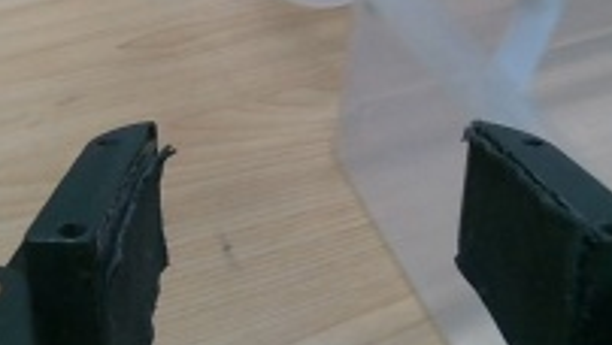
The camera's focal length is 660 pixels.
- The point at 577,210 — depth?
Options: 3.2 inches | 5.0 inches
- 3.2 inches
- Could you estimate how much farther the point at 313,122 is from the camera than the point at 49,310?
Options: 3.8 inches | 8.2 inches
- 8.2 inches
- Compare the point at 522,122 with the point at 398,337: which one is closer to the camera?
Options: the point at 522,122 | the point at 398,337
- the point at 522,122
